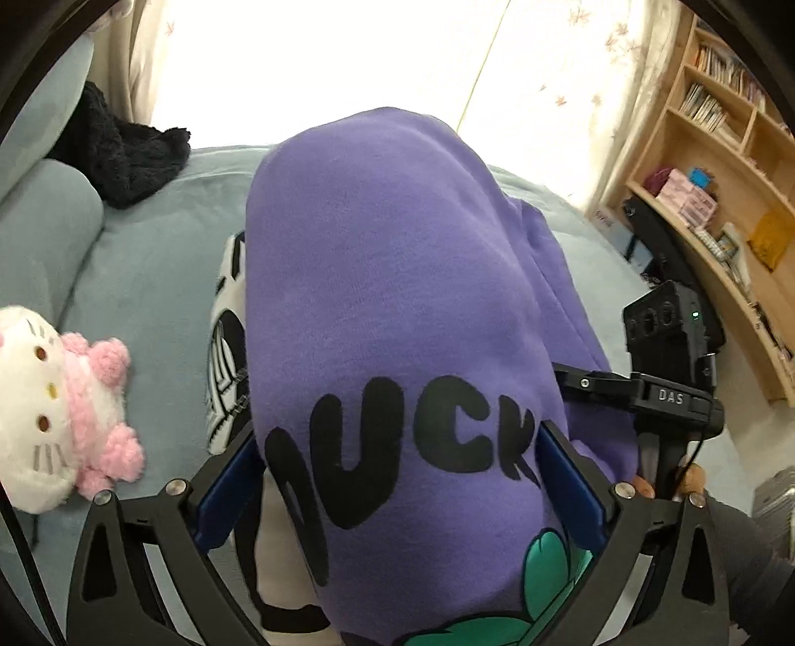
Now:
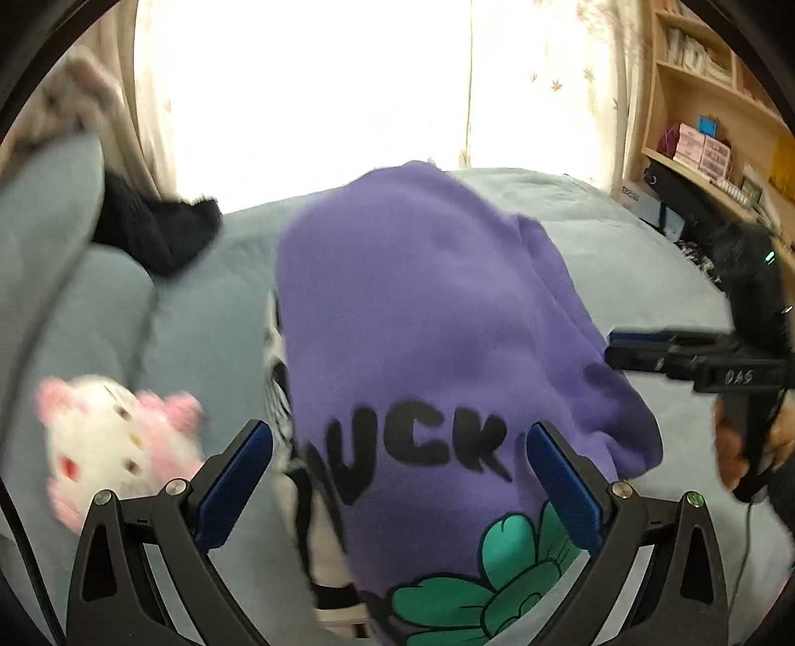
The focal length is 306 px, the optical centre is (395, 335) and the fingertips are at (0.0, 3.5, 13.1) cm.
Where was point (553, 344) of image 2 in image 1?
[549, 341]
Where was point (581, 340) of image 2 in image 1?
[576, 340]
